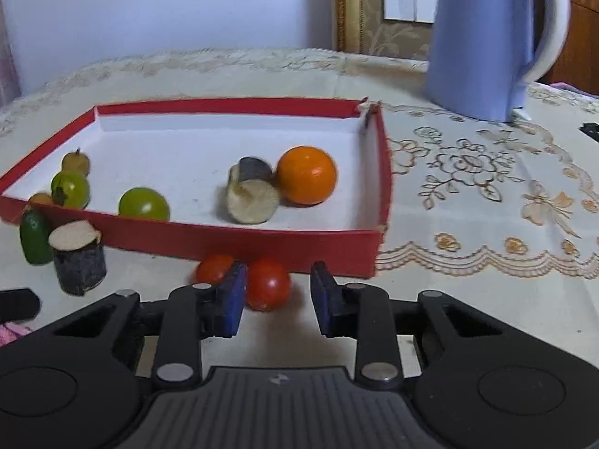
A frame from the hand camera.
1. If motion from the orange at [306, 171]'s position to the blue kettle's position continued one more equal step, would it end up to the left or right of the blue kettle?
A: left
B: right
B
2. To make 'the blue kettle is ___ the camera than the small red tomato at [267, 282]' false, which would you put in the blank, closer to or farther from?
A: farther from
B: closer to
B
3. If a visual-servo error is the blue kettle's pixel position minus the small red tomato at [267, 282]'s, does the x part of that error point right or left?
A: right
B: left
A
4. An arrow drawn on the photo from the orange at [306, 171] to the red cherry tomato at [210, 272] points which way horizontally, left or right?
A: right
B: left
B
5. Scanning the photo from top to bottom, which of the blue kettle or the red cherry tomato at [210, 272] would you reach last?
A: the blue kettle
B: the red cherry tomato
B
